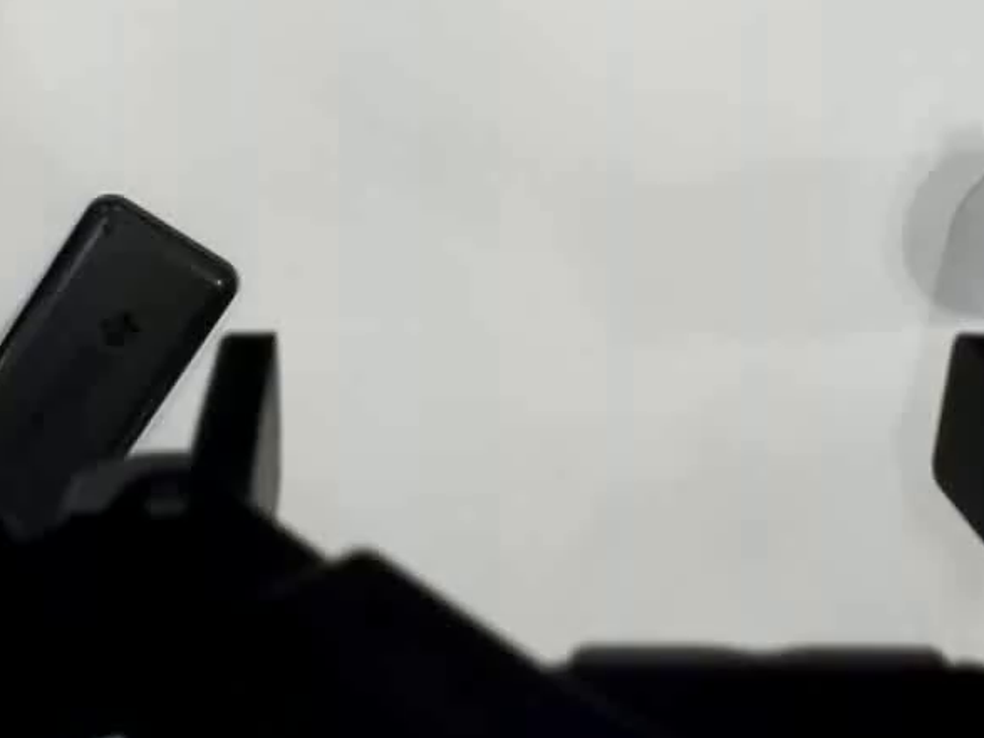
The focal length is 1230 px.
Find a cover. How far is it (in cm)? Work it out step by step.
Position in the image: (93, 348)
Opposite edges: (6, 334), (142, 425)
Size in the image = sqrt((142 - 6)^2 + (425 - 334)^2) = 164 px
Actual size ≈ 8.3 cm
Depth = focal length * actual size / size in the image = 1230 * 8.3 / 164 = 62.2 cm
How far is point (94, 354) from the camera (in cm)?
62.4
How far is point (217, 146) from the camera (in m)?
0.60
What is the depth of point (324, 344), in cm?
63.9
